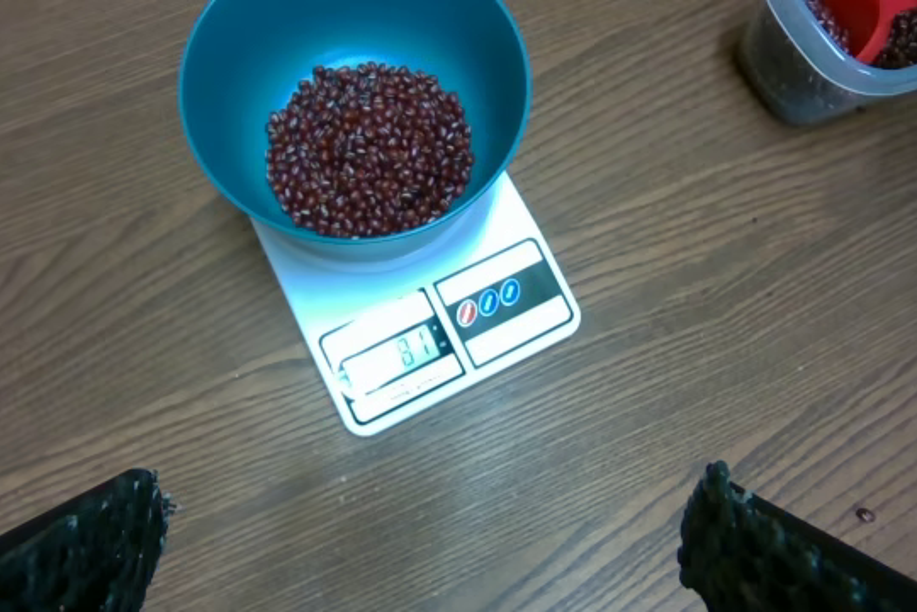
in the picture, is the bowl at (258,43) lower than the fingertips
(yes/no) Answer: no
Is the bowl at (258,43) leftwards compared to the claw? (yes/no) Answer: yes
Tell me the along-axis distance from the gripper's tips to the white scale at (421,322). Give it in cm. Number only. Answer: 21.2
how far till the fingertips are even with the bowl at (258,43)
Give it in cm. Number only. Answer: 25.8
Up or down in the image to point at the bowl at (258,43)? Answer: up
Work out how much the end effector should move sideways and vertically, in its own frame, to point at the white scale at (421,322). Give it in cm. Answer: left 0.7, then down 7.5
